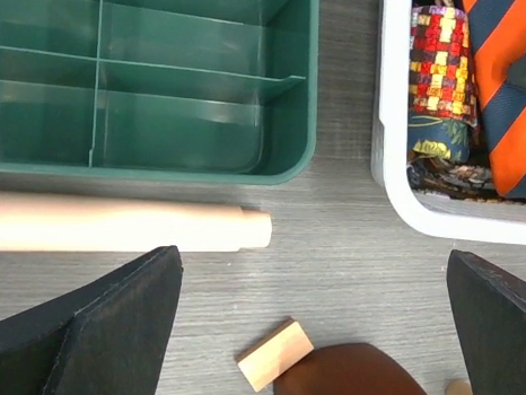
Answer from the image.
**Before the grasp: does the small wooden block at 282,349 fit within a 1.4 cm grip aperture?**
nope

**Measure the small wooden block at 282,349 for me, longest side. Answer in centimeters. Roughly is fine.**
5 cm, roughly.

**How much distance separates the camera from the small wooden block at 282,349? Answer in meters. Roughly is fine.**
About 0.34 m from the camera.

